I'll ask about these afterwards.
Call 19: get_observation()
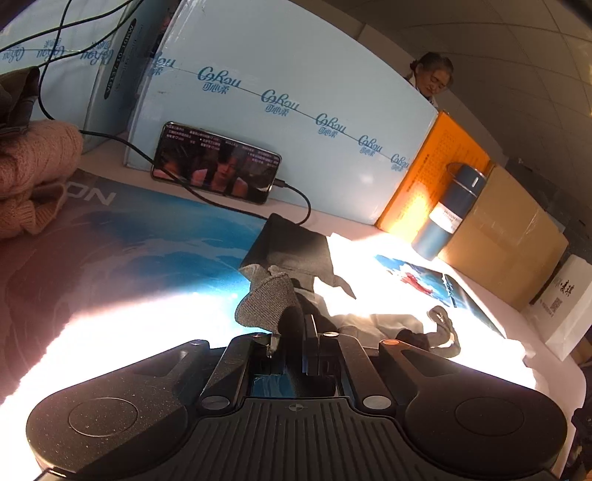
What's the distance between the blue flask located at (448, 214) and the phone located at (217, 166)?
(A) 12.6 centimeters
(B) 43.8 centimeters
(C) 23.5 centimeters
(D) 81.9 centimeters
(B) 43.8 centimeters
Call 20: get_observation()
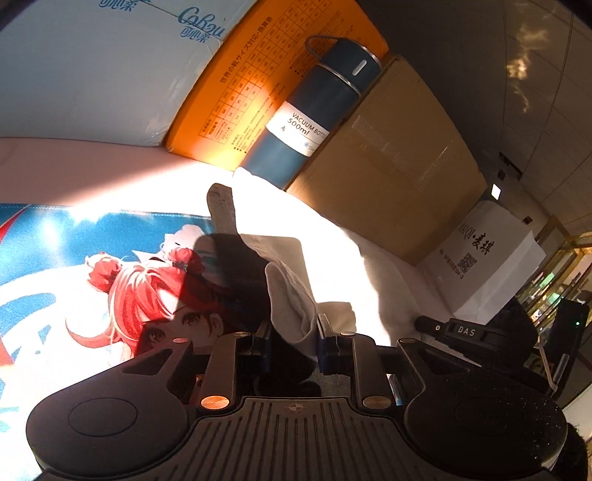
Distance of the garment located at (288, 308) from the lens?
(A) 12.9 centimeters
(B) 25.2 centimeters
(A) 12.9 centimeters
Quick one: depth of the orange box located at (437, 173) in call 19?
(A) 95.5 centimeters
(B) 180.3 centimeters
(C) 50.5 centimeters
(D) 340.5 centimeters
(C) 50.5 centimeters
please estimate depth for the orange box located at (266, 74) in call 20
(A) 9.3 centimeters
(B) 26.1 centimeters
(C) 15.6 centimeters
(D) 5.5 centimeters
(B) 26.1 centimeters
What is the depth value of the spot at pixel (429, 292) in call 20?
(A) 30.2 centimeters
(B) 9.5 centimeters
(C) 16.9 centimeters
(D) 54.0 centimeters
(D) 54.0 centimeters
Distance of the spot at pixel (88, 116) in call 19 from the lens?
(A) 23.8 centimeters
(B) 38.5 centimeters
(A) 23.8 centimeters
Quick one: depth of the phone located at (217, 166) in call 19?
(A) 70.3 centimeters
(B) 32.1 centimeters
(B) 32.1 centimeters
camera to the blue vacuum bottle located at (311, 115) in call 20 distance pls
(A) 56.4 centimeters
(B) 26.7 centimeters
(B) 26.7 centimeters
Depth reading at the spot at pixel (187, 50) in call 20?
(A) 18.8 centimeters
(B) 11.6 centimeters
(A) 18.8 centimeters
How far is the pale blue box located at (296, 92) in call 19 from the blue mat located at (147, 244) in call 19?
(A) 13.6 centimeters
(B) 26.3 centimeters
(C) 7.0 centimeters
(B) 26.3 centimeters
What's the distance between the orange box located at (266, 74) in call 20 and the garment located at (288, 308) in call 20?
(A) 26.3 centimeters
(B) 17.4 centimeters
(A) 26.3 centimeters
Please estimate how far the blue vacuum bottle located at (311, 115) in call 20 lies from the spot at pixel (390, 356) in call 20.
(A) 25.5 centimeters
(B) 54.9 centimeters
(A) 25.5 centimeters
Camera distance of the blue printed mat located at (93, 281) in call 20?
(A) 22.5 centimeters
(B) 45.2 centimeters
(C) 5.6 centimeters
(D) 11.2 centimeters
(D) 11.2 centimeters
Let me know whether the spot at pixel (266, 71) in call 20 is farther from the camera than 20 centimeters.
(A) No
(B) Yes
(B) Yes
